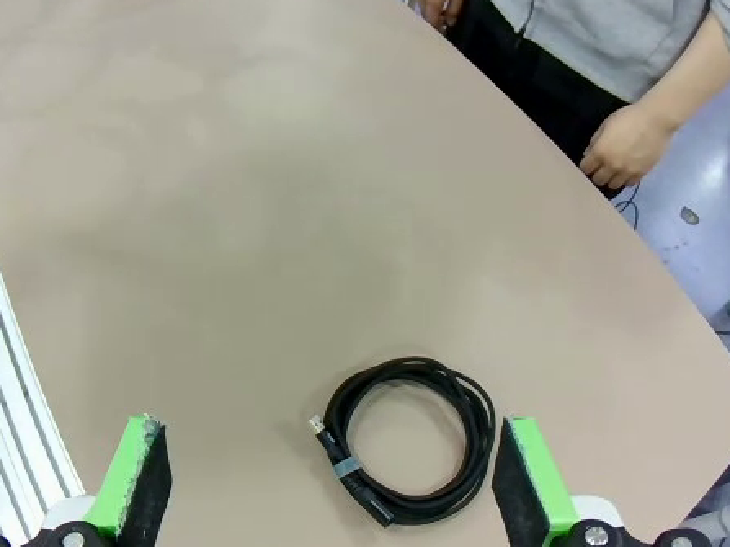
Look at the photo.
The 3D distance between pixel (x=124, y=102) and pixel (x=7, y=245) comes to 21.5 cm.
The 3D distance between pixel (x=681, y=33) and pixel (x=546, y=48) comes to 19.8 cm.
The 3D distance between pixel (x=330, y=57) and pixel (x=413, y=364) comes to 40.4 cm.
Compared with pixel (x=191, y=404), pixel (x=124, y=102) is farther from the lens by 15.7 cm.
From the lens, pixel (x=681, y=33) is about 61.7 cm away.
